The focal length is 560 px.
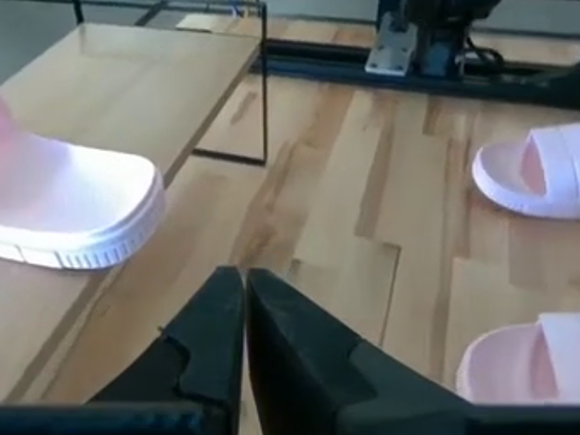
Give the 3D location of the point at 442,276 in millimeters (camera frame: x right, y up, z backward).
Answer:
(127, -50, -507)

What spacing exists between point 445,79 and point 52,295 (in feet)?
1.915

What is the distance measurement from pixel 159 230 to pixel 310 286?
0.160 meters

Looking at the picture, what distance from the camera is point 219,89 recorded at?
454 mm

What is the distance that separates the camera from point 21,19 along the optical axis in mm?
3123

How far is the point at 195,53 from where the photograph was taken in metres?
0.506

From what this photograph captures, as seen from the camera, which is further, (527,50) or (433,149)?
(527,50)

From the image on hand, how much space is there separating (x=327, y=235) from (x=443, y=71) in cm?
30.6

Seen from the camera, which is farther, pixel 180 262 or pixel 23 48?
pixel 23 48

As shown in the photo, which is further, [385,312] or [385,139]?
[385,139]

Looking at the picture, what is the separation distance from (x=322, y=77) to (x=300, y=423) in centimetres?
72.2

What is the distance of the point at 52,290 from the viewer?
0.924 ft

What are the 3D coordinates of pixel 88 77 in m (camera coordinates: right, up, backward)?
(-0.178, 0.123, -0.463)

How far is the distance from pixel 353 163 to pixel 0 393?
0.460 metres

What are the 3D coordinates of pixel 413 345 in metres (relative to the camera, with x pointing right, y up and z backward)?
(0.091, -0.098, -0.453)

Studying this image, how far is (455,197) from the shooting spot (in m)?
0.585

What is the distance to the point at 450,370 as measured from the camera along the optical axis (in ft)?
1.438

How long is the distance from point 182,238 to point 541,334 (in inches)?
12.11

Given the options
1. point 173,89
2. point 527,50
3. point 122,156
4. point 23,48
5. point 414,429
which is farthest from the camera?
point 23,48

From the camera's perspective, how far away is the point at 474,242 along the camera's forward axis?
1.769ft

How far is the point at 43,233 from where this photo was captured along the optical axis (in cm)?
27.8

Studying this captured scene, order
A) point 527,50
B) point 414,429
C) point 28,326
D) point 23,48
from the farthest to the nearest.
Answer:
point 23,48 > point 527,50 > point 28,326 > point 414,429

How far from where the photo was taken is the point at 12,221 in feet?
0.942
